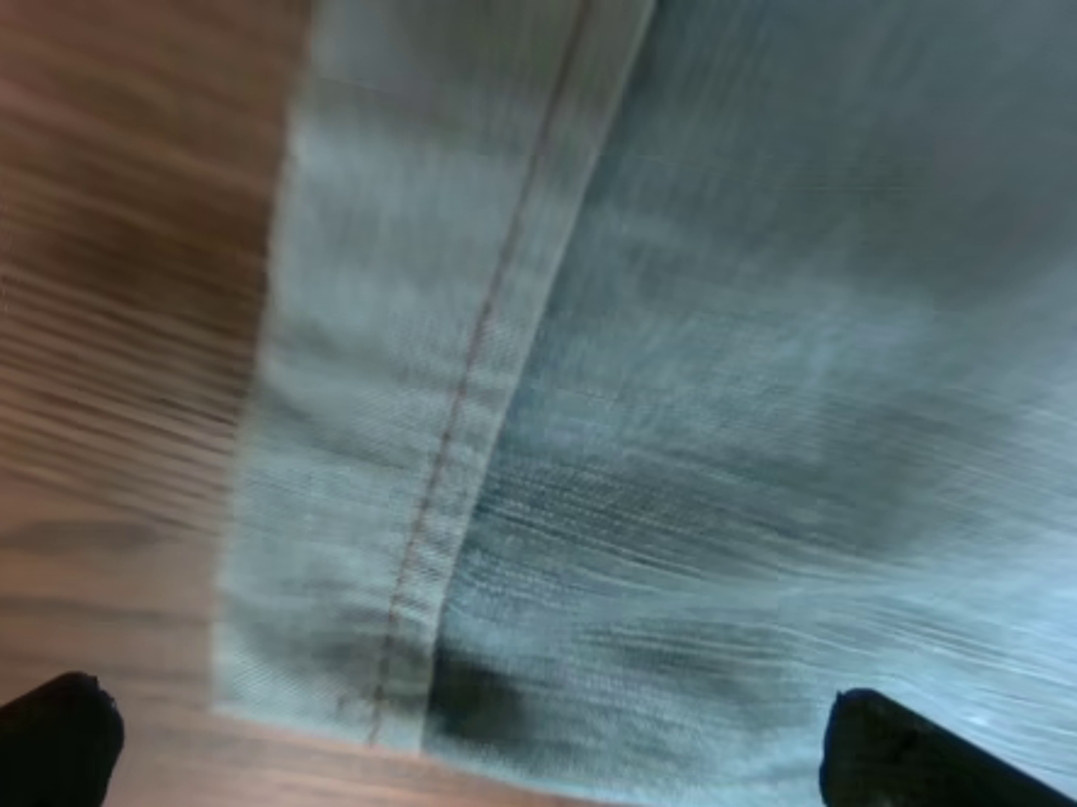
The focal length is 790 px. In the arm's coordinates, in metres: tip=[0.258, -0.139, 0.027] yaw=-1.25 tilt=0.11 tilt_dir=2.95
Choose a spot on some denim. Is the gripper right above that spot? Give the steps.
Denim: pixel (852, 463)
Where the gripper would land: (475, 537)
Error right in the image ≈ 0.054 m
Error up in the image ≈ 0.017 m
Image right, in the arm's axes = (cos(yaw), sin(yaw)) = (cos(-1.25), sin(-1.25)) = (0.315, -0.949)
Image up, in the arm's axes = (-sin(yaw), cos(yaw)) = (0.949, 0.315)
Move = error right × image right + error up × image up = 0.054 × (0.315, -0.949) + 0.017 × (0.949, 0.315) = (0.033, -0.046) m
New position = tip + move = (0.258, -0.139) + (0.033, -0.046) = (0.291, -0.185) m
Length of the move = √(0.033² + (-0.046)²) = 0.057 m
Lined up (within 0.02 m)? 0.057 ≥ 0.02, so no
